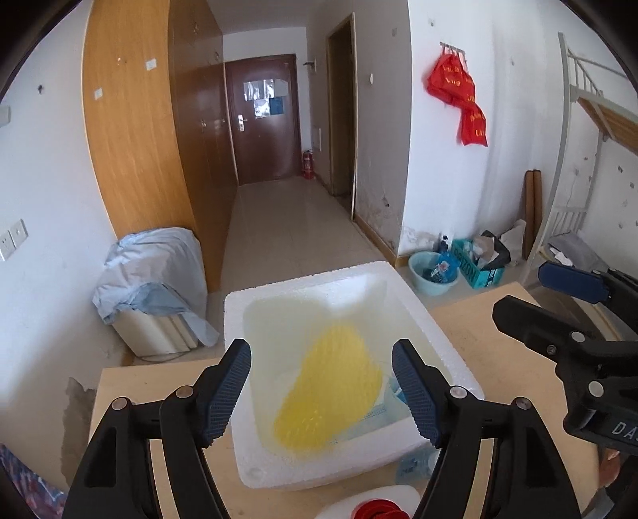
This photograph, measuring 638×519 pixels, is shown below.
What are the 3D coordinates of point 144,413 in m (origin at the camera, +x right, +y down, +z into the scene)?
(-0.064, 0.049, 0.062)

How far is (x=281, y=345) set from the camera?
0.26 m

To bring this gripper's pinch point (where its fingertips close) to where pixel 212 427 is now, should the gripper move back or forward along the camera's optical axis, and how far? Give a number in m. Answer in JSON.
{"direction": "back", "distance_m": 0.063}

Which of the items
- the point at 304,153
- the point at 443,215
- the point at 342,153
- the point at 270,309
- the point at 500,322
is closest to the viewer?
the point at 500,322

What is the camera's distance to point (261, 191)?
10.390 ft

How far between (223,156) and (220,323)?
6.339ft

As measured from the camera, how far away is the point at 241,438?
0.13m

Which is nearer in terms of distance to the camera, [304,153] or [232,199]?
[232,199]

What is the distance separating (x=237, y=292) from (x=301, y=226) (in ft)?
6.93

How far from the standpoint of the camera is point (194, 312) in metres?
1.08

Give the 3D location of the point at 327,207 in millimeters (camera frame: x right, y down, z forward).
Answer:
(84, -779, 2626)

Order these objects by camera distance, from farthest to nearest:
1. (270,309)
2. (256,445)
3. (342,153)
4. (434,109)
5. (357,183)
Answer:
(342,153) > (357,183) > (434,109) > (270,309) > (256,445)

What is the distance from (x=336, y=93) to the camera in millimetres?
2062

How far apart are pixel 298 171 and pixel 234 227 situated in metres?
1.81

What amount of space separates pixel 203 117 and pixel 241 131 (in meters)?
1.77

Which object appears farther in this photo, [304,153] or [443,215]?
[304,153]

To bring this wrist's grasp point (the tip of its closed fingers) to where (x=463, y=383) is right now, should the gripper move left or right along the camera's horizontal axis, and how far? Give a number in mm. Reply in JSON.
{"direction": "right", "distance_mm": 104}

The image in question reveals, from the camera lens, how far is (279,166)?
11.458 ft

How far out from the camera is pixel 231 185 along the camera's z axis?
9.234ft

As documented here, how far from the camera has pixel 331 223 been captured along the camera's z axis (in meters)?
2.31

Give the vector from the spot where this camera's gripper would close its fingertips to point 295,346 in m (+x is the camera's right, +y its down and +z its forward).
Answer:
(-0.028, 0.043, 0.140)

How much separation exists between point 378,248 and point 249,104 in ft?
9.34

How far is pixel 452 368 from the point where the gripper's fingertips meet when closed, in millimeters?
108

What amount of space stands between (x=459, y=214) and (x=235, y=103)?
3.24m

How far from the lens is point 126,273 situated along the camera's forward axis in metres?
0.95

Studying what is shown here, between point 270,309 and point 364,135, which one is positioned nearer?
point 270,309

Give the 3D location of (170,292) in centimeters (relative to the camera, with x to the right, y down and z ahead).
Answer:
(-67.5, 6.3, 96.2)
